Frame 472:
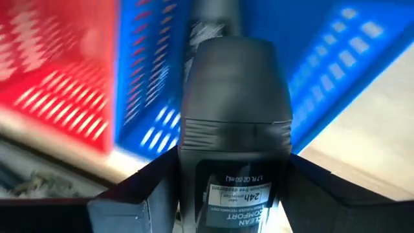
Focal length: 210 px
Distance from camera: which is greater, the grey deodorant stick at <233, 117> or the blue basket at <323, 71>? blue basket
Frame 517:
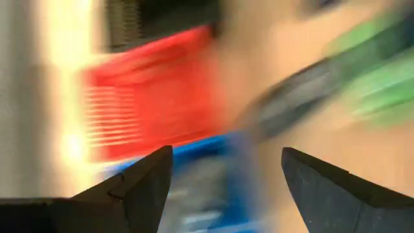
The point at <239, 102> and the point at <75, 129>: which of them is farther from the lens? point at <75, 129>
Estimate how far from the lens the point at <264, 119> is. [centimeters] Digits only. 23.3
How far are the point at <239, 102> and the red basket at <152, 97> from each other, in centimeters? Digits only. 11.2
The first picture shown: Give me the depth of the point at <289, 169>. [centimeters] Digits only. 8.6
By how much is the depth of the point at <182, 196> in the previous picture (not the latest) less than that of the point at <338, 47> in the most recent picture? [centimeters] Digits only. 13.0
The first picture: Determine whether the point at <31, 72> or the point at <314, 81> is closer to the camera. point at <314, 81>
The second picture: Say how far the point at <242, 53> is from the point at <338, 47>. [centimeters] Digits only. 10.0
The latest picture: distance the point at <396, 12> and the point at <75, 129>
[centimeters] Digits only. 45.9
